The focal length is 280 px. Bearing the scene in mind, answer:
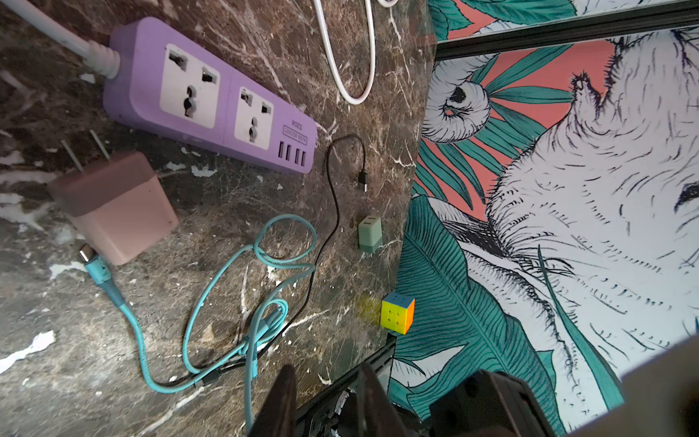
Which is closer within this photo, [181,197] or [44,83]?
[44,83]

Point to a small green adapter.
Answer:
(369, 233)

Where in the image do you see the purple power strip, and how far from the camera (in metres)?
[210,97], 0.164 metres

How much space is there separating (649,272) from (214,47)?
2.537 feet

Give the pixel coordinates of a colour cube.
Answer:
(396, 312)

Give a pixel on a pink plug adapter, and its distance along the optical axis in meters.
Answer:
[117, 205], 0.130 meters

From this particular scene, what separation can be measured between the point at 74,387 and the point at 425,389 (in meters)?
0.717

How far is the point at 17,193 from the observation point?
11.5cm

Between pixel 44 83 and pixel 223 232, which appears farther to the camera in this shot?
pixel 223 232

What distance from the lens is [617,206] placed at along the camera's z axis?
0.597 m

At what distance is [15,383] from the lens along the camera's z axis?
0.396 ft

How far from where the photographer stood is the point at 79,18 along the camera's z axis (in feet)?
0.417

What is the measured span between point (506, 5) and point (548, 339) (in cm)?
67.7

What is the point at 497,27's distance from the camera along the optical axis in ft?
2.308

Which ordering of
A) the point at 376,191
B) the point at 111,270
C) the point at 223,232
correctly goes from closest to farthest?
the point at 111,270
the point at 223,232
the point at 376,191

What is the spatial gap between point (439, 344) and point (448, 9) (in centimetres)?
74.2

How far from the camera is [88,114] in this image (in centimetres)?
13.5

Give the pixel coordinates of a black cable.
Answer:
(333, 187)

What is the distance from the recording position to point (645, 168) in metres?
0.589

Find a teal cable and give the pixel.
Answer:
[210,289]

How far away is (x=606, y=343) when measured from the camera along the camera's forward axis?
0.573m

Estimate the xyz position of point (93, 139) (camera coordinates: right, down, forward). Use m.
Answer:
(-0.140, -0.040, 0.138)

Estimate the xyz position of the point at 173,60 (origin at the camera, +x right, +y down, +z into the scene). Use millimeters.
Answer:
(-100, -84, 149)
